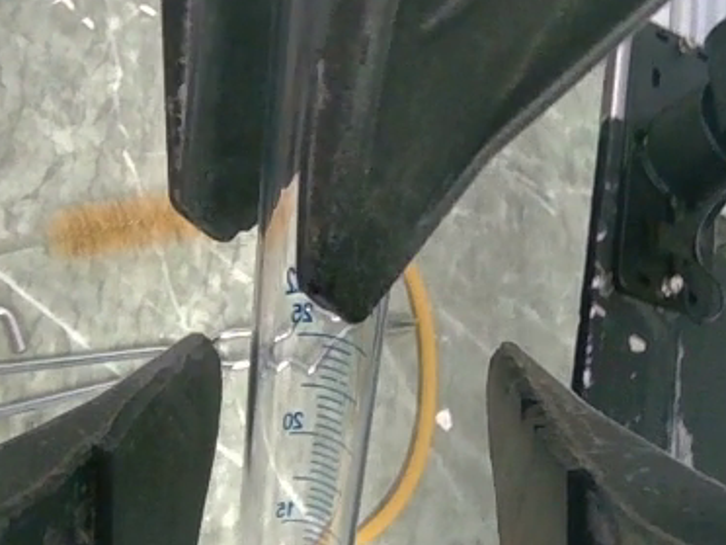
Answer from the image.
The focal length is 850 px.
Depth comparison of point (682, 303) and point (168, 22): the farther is point (682, 303).
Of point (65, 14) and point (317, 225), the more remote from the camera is point (65, 14).
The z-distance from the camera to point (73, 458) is 9.1 centimetres.
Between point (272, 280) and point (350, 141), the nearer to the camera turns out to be point (350, 141).
